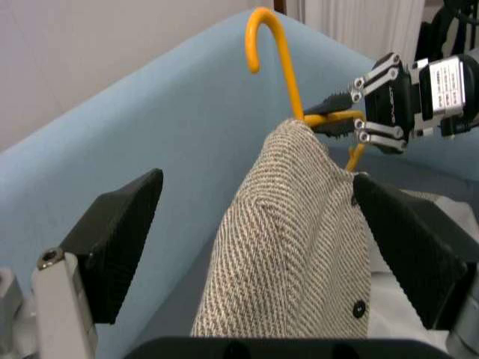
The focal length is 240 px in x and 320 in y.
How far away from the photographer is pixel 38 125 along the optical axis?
49.4cm

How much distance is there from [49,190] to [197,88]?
0.352 metres

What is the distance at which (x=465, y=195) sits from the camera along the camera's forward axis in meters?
0.569

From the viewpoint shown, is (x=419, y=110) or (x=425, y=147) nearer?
(x=419, y=110)

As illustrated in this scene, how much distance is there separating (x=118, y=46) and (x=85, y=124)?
207mm

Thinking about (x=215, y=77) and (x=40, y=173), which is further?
(x=215, y=77)

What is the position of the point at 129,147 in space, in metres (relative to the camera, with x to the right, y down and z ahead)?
(-0.225, -0.053, 0.502)

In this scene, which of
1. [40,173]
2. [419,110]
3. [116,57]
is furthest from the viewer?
[116,57]

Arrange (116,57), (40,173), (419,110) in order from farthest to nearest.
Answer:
(116,57), (40,173), (419,110)

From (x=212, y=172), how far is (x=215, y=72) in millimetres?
207

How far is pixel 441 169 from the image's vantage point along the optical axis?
1.965 feet

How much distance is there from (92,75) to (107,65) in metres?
0.039

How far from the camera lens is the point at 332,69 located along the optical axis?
2.269 feet

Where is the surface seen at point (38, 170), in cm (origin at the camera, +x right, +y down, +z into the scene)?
(-33.5, -1.4, 40.4)

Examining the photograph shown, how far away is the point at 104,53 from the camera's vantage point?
1.847 ft

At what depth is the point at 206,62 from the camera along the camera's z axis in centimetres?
62.5

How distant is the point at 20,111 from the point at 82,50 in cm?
15.2

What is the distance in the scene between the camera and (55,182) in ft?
1.367

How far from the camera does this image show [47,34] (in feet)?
1.569

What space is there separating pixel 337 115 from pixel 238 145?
0.491 m

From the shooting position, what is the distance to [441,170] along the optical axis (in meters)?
0.599

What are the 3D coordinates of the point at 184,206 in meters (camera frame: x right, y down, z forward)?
(-0.142, 0.049, 0.640)
